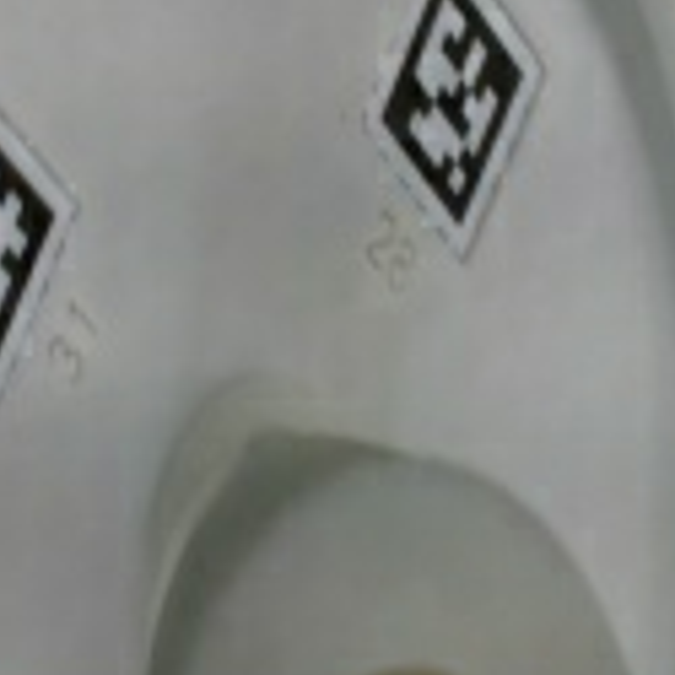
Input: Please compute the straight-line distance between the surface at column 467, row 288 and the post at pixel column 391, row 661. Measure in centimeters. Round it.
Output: Approx. 11 centimeters.
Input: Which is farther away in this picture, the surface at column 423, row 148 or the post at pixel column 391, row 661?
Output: The surface at column 423, row 148.
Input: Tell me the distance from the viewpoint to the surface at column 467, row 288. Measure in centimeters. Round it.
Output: Approx. 17 centimeters.
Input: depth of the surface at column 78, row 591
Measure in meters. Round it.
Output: Approx. 0.16 meters.
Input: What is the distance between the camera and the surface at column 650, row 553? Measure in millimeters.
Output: Approx. 183 millimeters.
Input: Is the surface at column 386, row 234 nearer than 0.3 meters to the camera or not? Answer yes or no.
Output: Yes.
